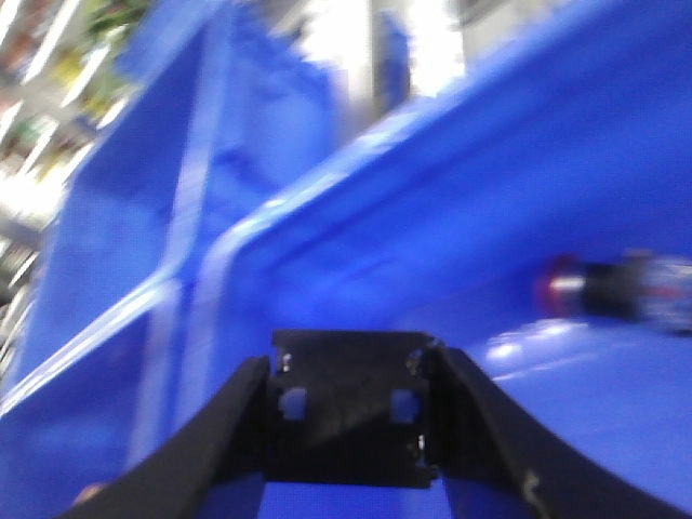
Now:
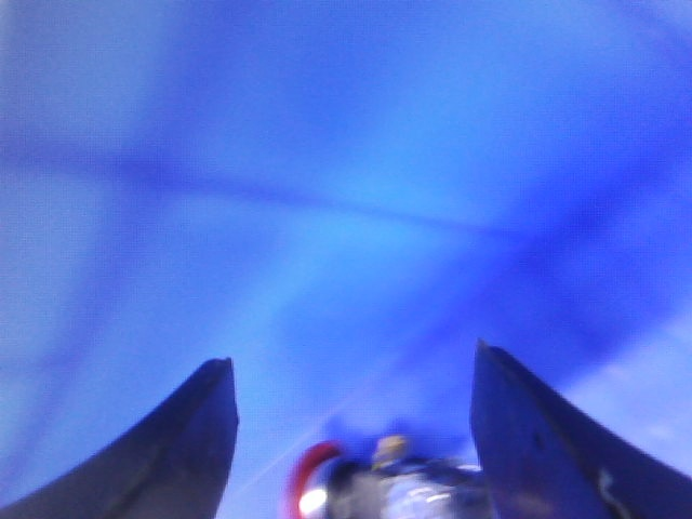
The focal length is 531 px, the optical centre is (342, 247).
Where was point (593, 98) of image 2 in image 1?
out of view
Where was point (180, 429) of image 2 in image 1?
on the gripper
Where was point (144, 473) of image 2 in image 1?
on the gripper
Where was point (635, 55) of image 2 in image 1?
out of view
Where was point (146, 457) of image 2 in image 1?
on the gripper
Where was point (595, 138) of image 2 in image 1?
out of view
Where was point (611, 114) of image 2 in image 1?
out of view
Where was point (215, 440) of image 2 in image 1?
on the gripper
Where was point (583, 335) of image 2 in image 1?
out of view
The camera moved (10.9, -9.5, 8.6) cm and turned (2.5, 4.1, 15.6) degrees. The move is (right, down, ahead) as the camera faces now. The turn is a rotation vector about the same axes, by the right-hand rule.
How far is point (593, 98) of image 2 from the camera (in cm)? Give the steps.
Same point in image 1: out of view, so can't triangulate
Estimated depth ≈ 12.3 cm
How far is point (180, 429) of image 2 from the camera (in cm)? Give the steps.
Same point in image 1: it moves with the camera, so can't triangulate
Estimated depth ≈ 8.4 cm
